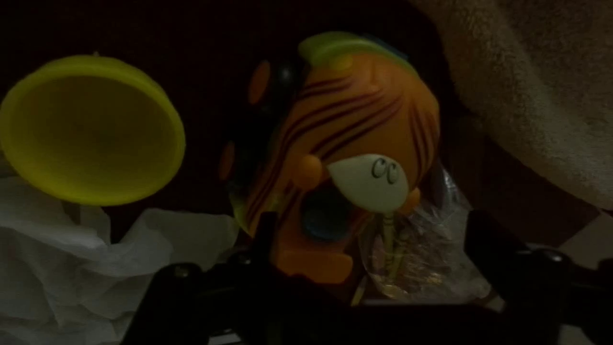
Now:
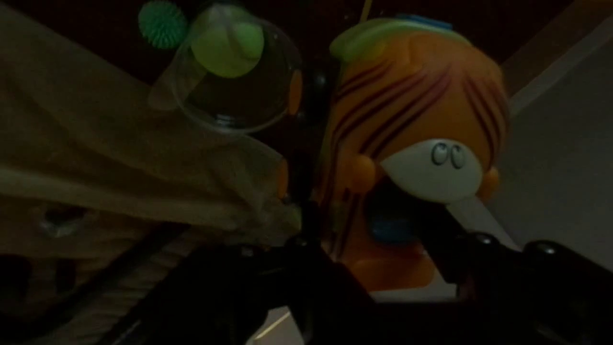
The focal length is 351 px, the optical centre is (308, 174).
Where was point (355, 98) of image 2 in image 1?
moved
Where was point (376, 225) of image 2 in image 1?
moved
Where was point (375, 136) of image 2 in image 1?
moved
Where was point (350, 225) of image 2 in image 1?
moved
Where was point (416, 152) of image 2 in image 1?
moved
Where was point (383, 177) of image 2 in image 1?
moved
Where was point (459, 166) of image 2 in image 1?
moved
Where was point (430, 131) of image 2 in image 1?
moved
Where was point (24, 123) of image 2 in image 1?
out of view
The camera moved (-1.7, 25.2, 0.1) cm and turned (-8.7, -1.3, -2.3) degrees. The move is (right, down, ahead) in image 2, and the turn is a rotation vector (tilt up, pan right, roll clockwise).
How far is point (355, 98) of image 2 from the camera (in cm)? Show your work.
In image 1: it moved, so can't triangulate
Depth ~ 14.1 cm
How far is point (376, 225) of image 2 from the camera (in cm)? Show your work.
In image 1: it moved, so can't triangulate
Depth ~ 15.5 cm
